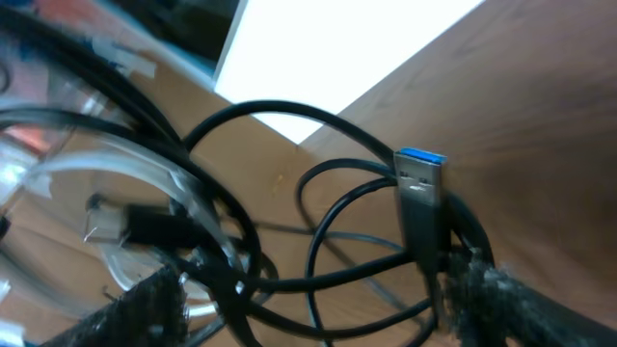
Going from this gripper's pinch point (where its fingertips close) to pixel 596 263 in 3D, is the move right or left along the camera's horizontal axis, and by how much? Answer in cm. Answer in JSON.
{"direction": "right", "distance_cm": 18.2}

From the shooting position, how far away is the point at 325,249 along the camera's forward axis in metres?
0.514

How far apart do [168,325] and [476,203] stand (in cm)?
29.0

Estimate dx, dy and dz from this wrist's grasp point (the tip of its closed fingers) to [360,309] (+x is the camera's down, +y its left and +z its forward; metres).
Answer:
(0.125, -0.063, 0.268)

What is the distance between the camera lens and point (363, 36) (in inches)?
25.83

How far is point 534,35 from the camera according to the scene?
1.143 ft

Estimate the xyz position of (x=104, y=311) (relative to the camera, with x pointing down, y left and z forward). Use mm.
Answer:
(31, 45, 69)

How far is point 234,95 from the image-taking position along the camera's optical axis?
1.063 metres

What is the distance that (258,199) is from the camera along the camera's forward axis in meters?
1.037

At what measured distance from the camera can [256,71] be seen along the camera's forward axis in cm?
90.7

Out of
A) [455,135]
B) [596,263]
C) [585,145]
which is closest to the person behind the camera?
[596,263]

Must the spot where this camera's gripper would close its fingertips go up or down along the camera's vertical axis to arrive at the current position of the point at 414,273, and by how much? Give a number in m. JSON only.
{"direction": "down", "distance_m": 0.069}

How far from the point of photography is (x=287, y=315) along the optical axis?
19.76 inches

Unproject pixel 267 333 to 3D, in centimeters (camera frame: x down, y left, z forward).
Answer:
(27.7, 6.6, 53.7)

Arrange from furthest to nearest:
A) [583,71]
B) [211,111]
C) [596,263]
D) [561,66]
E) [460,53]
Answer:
[211,111]
[460,53]
[561,66]
[583,71]
[596,263]

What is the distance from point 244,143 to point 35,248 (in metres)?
0.619

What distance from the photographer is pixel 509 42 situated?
38.0 cm

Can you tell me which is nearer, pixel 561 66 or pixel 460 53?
pixel 561 66

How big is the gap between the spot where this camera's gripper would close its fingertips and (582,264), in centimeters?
20.8

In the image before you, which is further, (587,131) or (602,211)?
(587,131)

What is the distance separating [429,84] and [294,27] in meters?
0.364

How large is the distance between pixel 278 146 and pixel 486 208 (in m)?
0.888

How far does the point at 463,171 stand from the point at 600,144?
119 mm

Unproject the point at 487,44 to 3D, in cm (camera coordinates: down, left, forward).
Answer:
(-17.2, -24.5, 41.9)

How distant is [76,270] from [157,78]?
59.9cm

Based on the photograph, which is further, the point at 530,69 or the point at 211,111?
the point at 211,111

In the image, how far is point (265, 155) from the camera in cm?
109.1
